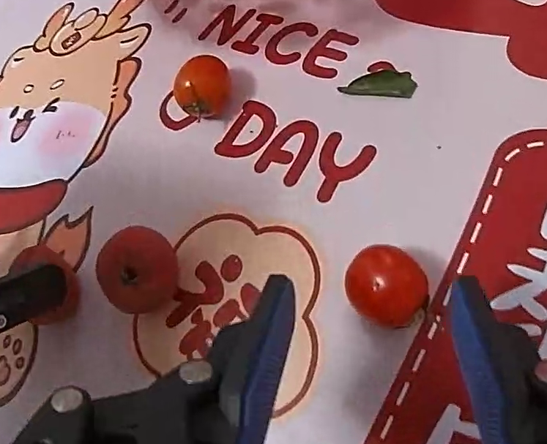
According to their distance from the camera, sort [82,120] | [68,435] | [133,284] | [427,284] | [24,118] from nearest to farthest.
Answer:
[68,435] < [427,284] < [133,284] < [82,120] < [24,118]

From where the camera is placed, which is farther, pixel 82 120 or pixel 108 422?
pixel 82 120

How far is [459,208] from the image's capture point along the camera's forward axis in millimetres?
164

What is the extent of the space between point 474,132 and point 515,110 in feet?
0.08

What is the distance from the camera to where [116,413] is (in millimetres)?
78

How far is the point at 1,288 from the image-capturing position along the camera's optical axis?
0.470 feet

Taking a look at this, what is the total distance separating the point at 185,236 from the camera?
0.19 metres

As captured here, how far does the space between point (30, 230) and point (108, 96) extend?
0.293 feet

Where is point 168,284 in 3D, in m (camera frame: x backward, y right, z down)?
(-0.167, -0.041, 0.024)

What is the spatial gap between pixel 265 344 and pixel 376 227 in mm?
91

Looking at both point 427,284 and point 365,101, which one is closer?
point 427,284

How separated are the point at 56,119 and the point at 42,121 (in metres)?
0.01

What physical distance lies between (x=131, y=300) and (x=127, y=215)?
0.06 meters

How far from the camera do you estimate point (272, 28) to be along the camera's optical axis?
0.756ft

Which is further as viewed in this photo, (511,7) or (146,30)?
(146,30)

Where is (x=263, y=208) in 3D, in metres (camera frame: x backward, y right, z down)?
(-0.188, -0.004, -0.006)

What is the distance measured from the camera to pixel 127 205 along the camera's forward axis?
21.0cm

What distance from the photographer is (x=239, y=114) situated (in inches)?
8.33

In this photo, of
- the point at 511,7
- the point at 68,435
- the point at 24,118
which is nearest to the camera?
the point at 68,435

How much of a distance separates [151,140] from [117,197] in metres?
0.03

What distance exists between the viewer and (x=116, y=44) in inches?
10.45

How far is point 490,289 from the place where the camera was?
0.15 m

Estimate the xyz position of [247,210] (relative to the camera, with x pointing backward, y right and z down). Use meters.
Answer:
(-0.190, -0.011, -0.005)
